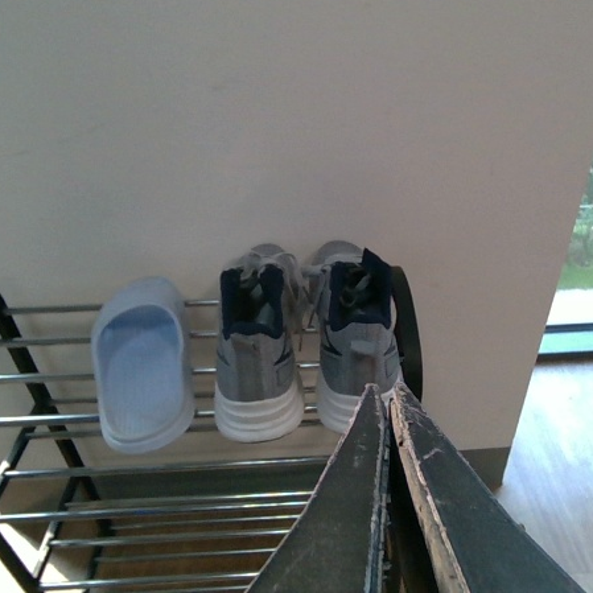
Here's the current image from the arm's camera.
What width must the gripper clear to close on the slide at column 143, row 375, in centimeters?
9.2 centimeters

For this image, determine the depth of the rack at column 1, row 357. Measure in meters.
0.635 meters

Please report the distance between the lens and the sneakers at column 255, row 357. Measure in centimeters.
42.7 centimeters

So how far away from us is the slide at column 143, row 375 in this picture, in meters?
0.505 meters

